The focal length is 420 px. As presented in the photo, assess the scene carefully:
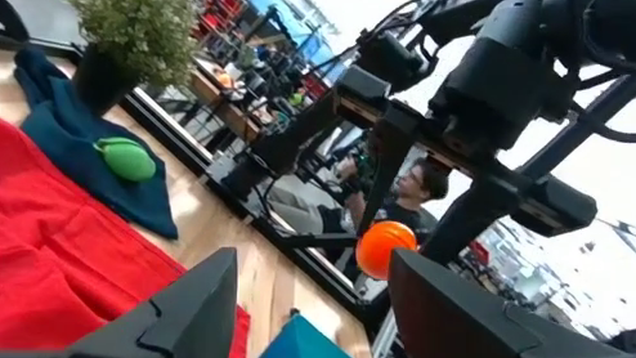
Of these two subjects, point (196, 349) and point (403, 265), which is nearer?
point (196, 349)

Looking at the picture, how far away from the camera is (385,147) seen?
289 mm

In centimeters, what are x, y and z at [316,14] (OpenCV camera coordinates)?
(-2.3, -138.2, 358.6)

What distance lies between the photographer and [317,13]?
3.587m

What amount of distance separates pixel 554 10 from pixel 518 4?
0.035m

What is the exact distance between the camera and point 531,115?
0.247m

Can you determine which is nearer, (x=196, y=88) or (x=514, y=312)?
(x=514, y=312)

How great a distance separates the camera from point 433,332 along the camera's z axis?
0.275 feet

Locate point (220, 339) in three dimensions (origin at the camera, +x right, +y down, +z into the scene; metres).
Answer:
(-0.020, 0.033, 0.083)

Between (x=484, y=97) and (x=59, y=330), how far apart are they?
30.7 centimetres

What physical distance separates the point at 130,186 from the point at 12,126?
0.495 feet

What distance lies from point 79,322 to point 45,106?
29.0cm

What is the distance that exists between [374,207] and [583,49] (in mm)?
155

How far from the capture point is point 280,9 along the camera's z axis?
3564 mm

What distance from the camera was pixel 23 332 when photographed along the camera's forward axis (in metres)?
0.241

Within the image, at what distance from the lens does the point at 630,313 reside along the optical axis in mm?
3649

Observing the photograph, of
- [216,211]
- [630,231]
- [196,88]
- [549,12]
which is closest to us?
[549,12]

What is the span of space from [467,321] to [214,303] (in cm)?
4.5

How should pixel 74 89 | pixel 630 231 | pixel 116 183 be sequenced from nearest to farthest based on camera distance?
pixel 116 183 → pixel 74 89 → pixel 630 231

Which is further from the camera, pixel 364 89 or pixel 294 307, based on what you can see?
pixel 294 307

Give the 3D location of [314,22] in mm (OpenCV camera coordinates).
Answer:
(-34, -1320, 3590)

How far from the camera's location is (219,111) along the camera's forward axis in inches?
76.90

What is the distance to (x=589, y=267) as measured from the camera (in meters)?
3.805
